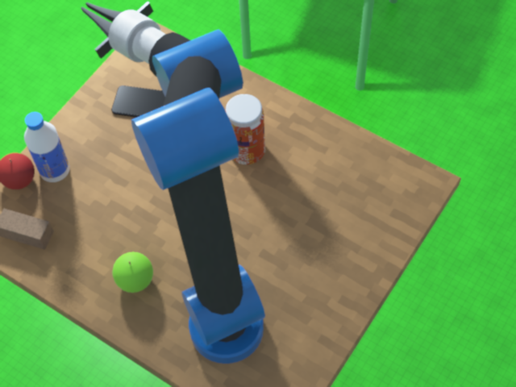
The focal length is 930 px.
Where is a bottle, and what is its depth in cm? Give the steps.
Pixel: (45, 148)
Edges: (30, 152), (60, 140)
Span in the image = sqrt((60 - 30)**2 + (152 - 140)**2) = 32 px
Physical span ~ 5.7 cm
Distance from the camera = focal length * physical span / span in the image = 930 * 5.7 / 32 = 165.7 cm
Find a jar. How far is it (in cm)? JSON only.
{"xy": [247, 127], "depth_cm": 165.2}
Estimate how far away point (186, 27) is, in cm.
307.3
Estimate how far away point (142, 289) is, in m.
1.604
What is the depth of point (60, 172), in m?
1.732
